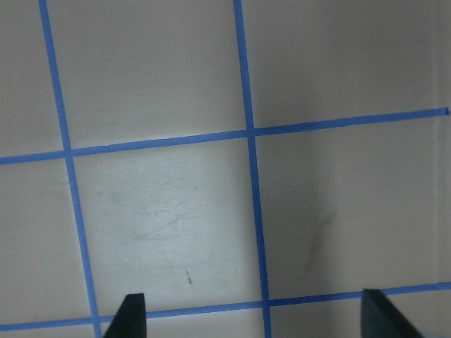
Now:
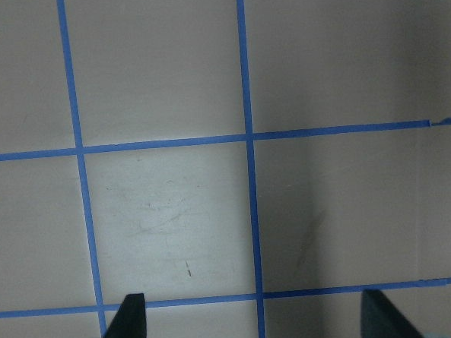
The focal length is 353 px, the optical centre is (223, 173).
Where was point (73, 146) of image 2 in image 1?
[61, 148]
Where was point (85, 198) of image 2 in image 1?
[76, 204]
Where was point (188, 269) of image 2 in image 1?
[188, 276]
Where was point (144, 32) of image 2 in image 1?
[133, 22]
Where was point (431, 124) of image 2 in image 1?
[450, 112]
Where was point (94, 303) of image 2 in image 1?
[89, 315]
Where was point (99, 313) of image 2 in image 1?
[94, 325]
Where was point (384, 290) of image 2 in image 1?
[398, 294]
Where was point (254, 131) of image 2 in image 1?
[255, 126]
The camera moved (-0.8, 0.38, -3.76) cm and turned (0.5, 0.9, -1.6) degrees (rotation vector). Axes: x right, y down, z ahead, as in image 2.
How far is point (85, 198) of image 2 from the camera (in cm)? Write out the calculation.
Match in image 1: (76, 204)
Lens distortion: small
Corrected for the turn = (76, 204) rotated by (-0.5, -0.9, 1.6) degrees = (68, 203)
Parallax in x = 68 - 85 = -17 px
Pixels from centre = 68 - 223 = -155 px
Depth = (focal length · move right - pixels from centre · move ahead) / parallax = (353 · (-0.8) - (-155) · (-3.76)) / (-17) = (-282.4 - 582.8) / (-17) = -865.2 / (-17) = 50.9 cm
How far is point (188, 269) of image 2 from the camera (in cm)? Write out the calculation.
Match in image 1: (188, 276)
Lens distortion: small
Corrected for the turn = (188, 276) rotated by (-0.5, -0.9, 1.6) degrees = (179, 278)
Parallax in x = 179 - 188 = -9 px, too small to triangulate
Depth by eye ≈ 52.3 cm
